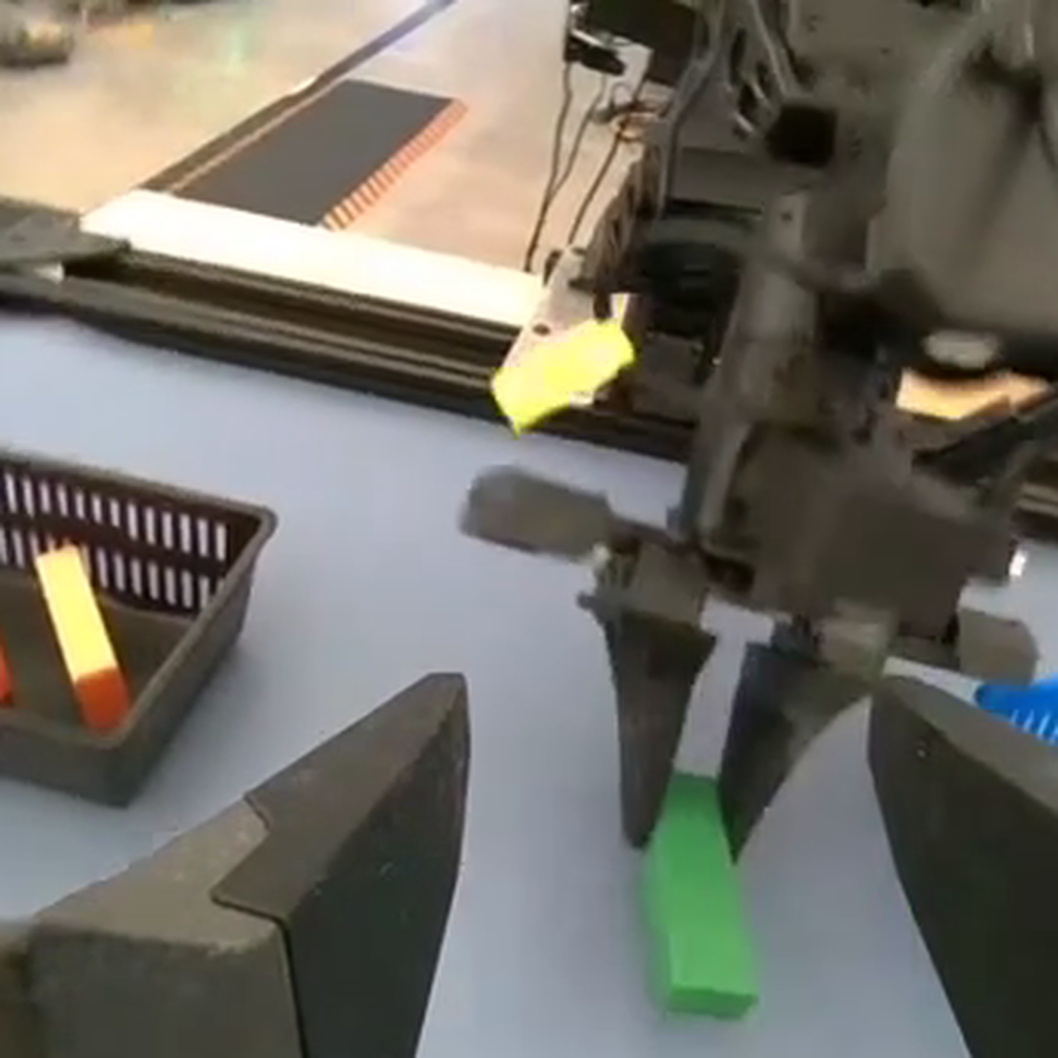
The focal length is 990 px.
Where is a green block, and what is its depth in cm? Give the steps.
Position in the image: (695, 906)
Edge pixels: (685, 777), (708, 1015)
Span in pixels = √((708 − 685)² + (1015 − 777)²) = 239 px
True span ≈ 7.2 cm
Depth = focal length × true span / span in pixels = 990 × 7.2 / 239 = 29.8 cm
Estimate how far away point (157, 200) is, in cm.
66.2
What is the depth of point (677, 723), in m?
0.30
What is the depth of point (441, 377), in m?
0.51
